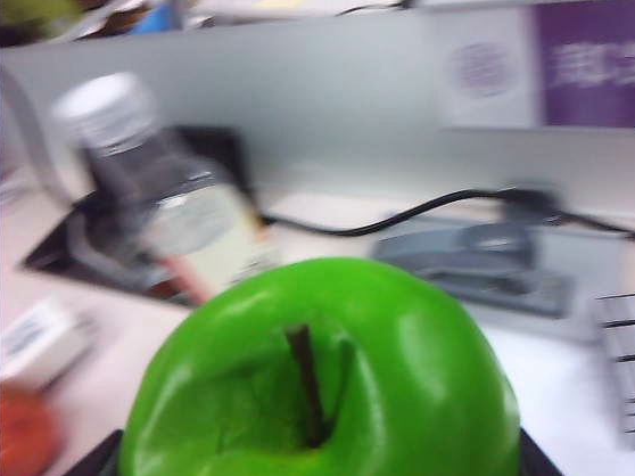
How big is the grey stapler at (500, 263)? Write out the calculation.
Real span ≈ 12.4 cm
Edges: (385, 239), (568, 277)
Apparent span = √((568 − 385)² + (277 − 239)²) = 187 px
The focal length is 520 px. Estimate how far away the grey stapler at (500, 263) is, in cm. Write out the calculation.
Depth = focal length × real span / apparent span = 520 × 12.4 / 187 = 34.5 cm
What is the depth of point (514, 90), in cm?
31.5
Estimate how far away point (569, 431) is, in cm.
28.3
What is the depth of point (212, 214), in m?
0.30
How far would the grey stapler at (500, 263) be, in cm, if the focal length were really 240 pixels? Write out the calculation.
Depth = focal length × real span / apparent span = 240 × 12.4 / 187 = 15.9 cm
